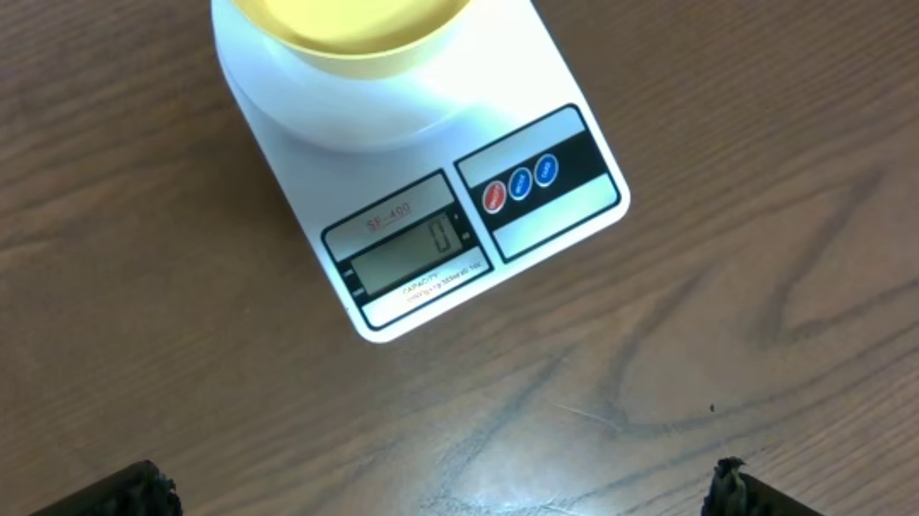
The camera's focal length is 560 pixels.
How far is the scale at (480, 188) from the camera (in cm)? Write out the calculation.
Real span ≈ 15.0 cm
Edge pixels: (278, 182), (551, 41)
Span in the image = √((551 - 278)² + (182 - 41)²) = 307 px
Depth = focal length · real span / span in the image = 560 · 15.0 / 307 = 27.4 cm
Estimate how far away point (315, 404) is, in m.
0.28
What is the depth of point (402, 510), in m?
0.28
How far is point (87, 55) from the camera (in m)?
0.29
